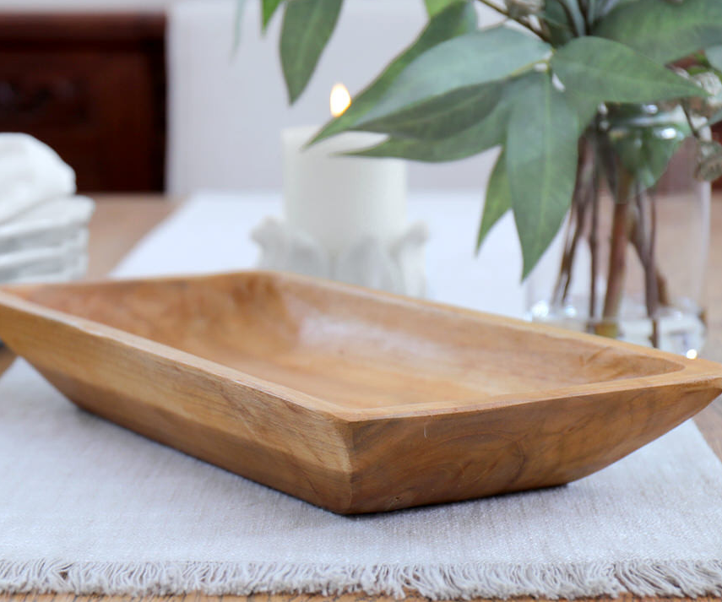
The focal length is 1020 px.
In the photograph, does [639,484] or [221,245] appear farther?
[221,245]

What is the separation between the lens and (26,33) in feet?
7.43

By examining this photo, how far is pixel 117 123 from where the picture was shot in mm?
2356

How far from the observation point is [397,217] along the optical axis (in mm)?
751

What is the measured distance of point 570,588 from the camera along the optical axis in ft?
1.12

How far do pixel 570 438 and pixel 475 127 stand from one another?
0.18 meters

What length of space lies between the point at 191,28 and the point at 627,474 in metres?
1.29

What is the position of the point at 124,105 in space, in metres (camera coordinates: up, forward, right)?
(0.45, 2.35, -0.55)

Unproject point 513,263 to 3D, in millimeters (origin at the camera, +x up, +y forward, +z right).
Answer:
(34, 935, 139)

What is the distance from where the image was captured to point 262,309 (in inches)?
24.4

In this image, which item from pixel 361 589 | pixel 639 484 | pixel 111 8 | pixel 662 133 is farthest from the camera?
pixel 111 8

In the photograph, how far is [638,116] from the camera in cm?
56

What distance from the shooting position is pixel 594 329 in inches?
22.8

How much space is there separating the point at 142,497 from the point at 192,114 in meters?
1.27

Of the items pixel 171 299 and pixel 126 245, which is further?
pixel 126 245

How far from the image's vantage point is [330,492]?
379 mm

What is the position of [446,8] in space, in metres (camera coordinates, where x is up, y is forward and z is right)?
(0.15, 0.53, 0.04)

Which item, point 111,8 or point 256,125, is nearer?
point 256,125

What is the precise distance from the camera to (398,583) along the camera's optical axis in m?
0.34

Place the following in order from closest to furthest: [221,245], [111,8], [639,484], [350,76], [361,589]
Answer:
[361,589]
[639,484]
[221,245]
[350,76]
[111,8]

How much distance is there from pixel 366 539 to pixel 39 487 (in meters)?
0.15

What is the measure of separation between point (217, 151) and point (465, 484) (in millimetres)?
1313

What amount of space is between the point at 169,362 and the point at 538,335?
0.17m
